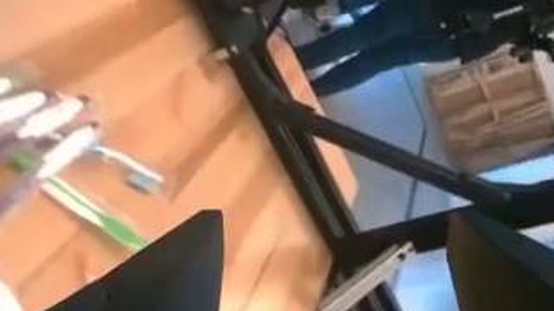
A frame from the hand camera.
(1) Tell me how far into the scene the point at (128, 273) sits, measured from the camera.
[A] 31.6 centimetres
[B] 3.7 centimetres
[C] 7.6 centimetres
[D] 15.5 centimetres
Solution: C
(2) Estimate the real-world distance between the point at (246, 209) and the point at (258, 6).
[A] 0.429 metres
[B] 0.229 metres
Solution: B
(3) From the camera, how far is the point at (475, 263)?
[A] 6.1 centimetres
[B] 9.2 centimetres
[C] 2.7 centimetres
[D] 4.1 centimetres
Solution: B
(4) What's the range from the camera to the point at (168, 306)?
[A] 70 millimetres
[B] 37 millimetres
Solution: A
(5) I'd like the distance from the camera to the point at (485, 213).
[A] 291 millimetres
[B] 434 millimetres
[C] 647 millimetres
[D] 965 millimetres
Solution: C
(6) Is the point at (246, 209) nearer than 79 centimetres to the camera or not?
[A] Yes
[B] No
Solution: A
